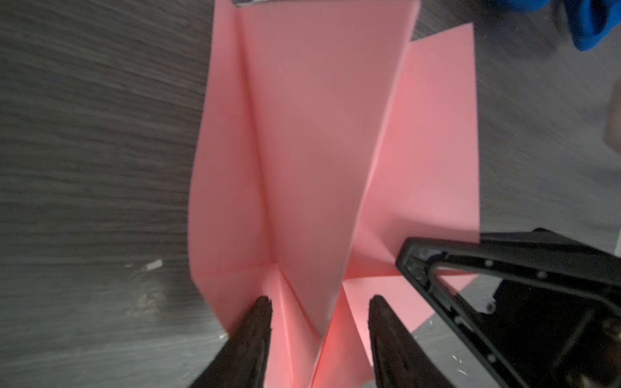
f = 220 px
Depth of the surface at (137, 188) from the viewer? The surface at (137, 188) sits about 3 in away.
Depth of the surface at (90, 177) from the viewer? The surface at (90, 177) sits about 3 in away.
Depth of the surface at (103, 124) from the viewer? The surface at (103, 124) sits about 3 in away.
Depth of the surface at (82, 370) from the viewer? The surface at (82, 370) sits about 3 in away.
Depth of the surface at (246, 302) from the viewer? The surface at (246, 302) sits about 4 in away.
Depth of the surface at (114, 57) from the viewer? The surface at (114, 57) sits about 3 in away.
